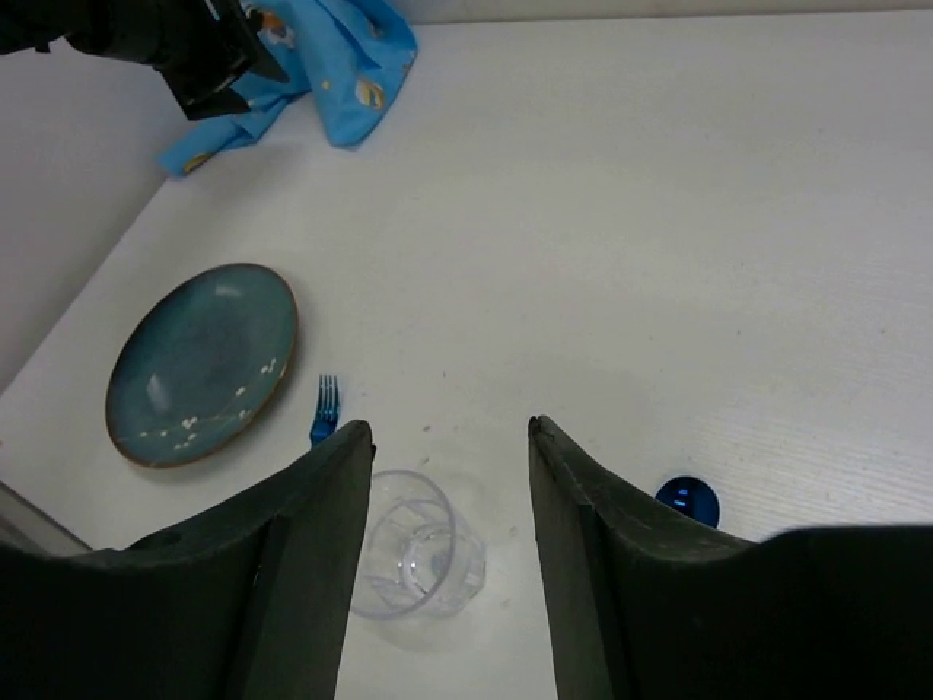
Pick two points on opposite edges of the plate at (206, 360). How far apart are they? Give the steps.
Physical size ≈ 21.2 cm
Edges: (118, 449), (285, 282)
Size in pixels = √((285 - 118)² + (449 - 282)²) = 236 px
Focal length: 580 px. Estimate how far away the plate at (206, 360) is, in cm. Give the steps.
Depth = focal length · physical size / size in pixels = 580 · 21.2 / 236 = 52.1 cm
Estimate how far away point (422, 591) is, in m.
0.396
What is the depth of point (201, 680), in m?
0.062
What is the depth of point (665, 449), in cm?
38.6
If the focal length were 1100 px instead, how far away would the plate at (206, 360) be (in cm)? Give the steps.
Depth = focal length · physical size / size in pixels = 1100 · 21.2 / 236 = 98.8 cm
